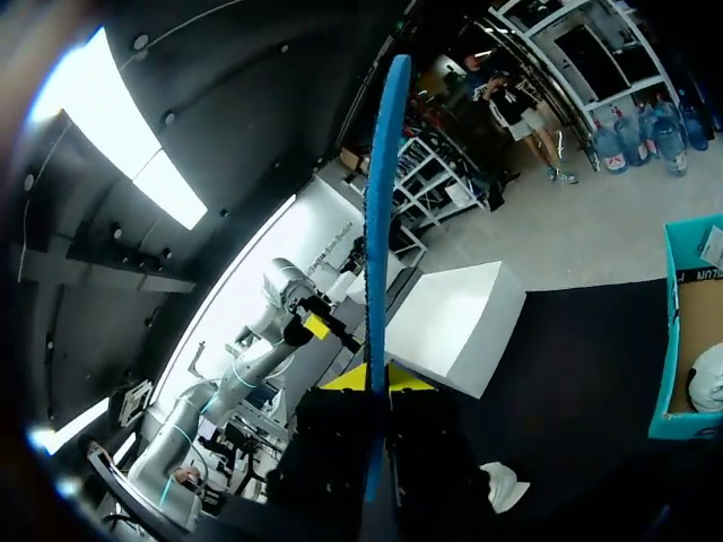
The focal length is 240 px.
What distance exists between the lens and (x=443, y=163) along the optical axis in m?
2.903

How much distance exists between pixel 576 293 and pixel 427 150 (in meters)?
3.101

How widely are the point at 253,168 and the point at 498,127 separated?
506.8 centimetres

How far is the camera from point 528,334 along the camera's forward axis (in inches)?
18.55

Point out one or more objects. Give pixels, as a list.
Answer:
- insole [380,226]

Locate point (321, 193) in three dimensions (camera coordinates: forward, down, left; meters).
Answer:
(4.841, -1.837, 1.247)

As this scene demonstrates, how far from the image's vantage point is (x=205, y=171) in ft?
8.022

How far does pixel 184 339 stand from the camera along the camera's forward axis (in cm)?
350.9

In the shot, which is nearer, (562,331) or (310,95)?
(562,331)

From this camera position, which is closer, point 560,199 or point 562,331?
point 562,331

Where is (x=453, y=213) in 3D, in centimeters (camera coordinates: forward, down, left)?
(392.5, -112.5, -131.5)

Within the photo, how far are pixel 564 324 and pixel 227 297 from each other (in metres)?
4.978

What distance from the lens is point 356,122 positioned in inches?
152.67

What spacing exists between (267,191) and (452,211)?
3.696 metres

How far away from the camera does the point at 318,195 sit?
481.1 cm

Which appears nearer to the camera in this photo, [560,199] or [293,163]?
[560,199]

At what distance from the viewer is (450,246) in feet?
10.424

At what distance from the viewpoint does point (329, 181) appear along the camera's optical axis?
15.832 feet
